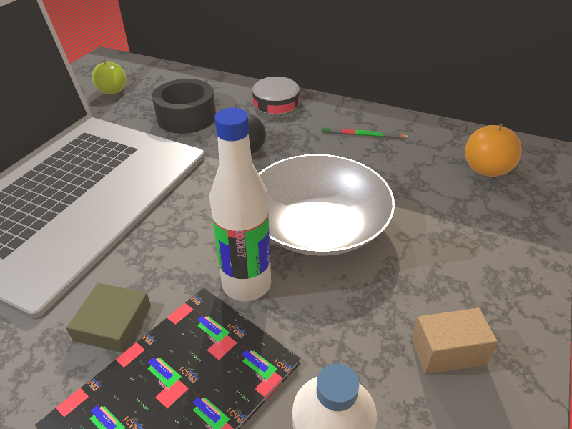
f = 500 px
What's the distance to the box at (453, 340) from the camera position? Tell me briefly.
=> Maybe 50.0 centimeters.
Please tell me the depth of the bottle at (239, 211) as seen from the camera. Answer in a sentence.
=> Its depth is about 49.9 centimeters.
Which sits further from the lens, the spot at (11, 74) or the spot at (555, 392)? Answer in a sentence.
=> The spot at (11, 74) lies farther out.
how far is the box at (453, 340) from the spot at (10, 241) in real life
Tell me briefly.
=> Around 55.1 centimeters.
What's the depth to the spot at (45, 44)? Tell me briefly.
=> Depth: 77.6 centimeters.
How far back from the lens is the laptop at (65, 167)? Answer in a sentence.
=> That's 76.7 centimeters.
the depth at the spot at (219, 313)? Answer in a sentence.
=> I'd estimate 56.8 centimeters.
What depth would a depth sensor at the camera report for the spot at (264, 74)? Tell me briefly.
=> Roughly 111.3 centimeters from the viewpoint.
